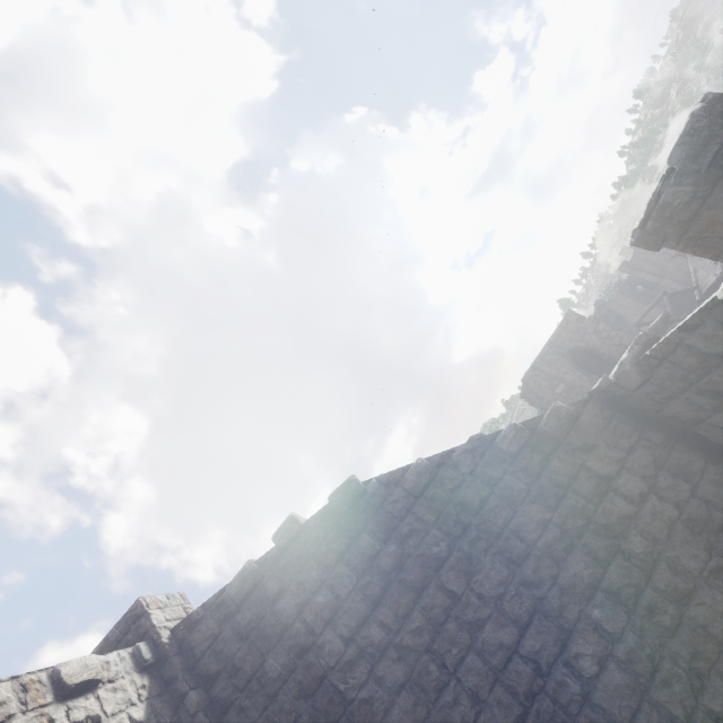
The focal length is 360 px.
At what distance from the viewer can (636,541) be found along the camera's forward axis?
562 centimetres

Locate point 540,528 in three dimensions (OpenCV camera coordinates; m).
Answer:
(2.99, 2.78, 6.03)

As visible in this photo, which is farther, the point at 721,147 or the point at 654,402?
the point at 654,402

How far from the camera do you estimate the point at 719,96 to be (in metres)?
2.71

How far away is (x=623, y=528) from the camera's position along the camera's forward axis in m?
5.75

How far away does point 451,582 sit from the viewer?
5961mm

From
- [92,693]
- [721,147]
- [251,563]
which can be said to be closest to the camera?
[721,147]

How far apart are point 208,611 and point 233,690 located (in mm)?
1315

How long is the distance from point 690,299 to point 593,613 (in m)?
36.2

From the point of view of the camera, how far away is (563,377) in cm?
2372

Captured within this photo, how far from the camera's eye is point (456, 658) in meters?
5.47

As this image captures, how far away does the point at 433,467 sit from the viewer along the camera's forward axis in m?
6.95

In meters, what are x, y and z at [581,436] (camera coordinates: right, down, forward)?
(4.00, 1.37, 6.58)

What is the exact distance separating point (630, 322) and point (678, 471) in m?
72.9

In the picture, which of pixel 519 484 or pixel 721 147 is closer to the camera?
pixel 721 147

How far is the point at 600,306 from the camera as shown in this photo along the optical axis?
2795 inches

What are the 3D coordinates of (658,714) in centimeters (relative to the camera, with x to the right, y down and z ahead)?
(384, 457, 468)

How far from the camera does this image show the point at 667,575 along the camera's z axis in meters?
5.33

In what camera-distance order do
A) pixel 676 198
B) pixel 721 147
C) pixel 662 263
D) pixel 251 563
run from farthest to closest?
1. pixel 662 263
2. pixel 251 563
3. pixel 676 198
4. pixel 721 147

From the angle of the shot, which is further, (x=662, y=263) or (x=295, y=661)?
(x=662, y=263)

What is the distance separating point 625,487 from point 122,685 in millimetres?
8632

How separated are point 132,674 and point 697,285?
3320cm

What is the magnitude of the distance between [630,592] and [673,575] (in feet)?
2.19
